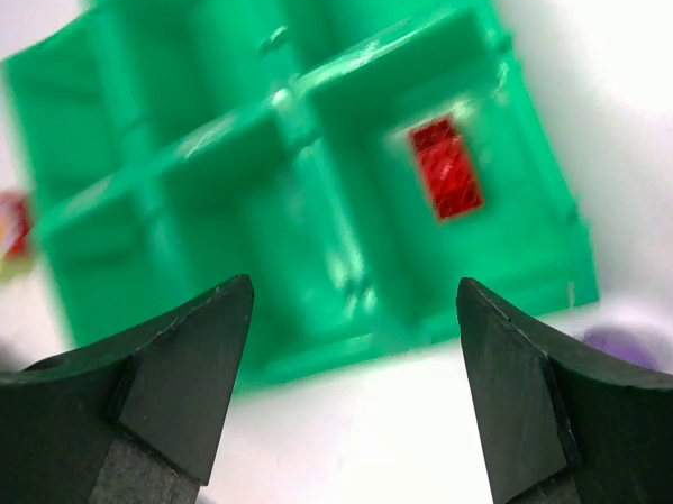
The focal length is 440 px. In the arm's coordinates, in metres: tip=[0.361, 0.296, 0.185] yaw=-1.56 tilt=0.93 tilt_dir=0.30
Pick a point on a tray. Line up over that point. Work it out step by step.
Tray: pixel (203, 190)
Spot straight below the gripper: (450, 258)
Gap right in the picture ≈ -0.170 m
Gap up in the picture ≈ 0.050 m
Picture right, in the arm's axes = (cos(yaw), sin(yaw)) = (cos(-1.56), sin(-1.56)) = (0.011, -1.000)
Picture up, in the arm's axes = (-sin(yaw), cos(yaw)) = (1.000, 0.011)
Move = gap right × picture right + gap up × picture up = -0.170 × (0.011, -1.000) + 0.050 × (1.000, 0.011) = (0.048, 0.171) m
New position = tip + move = (0.361, 0.296) + (0.048, 0.171) = (0.409, 0.467) m
Length of the move = √(0.048² + 0.171²) = 0.178 m
Lined up already (within 0.02 m)? 0.178 ≥ 0.02, so no
